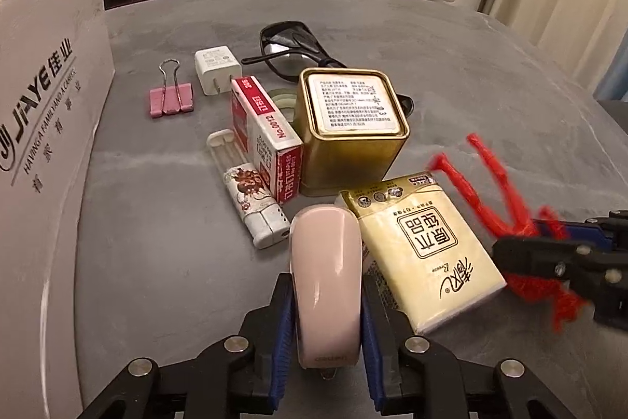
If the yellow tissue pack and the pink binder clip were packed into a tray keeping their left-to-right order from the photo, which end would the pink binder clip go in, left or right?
left
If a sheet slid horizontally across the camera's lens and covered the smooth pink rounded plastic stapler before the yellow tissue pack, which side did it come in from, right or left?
left
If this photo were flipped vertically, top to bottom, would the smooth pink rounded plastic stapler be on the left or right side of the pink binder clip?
right
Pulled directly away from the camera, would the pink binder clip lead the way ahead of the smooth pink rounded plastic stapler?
yes
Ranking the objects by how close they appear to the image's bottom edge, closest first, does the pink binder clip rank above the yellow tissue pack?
no
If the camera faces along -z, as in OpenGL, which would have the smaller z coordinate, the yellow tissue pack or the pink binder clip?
the pink binder clip
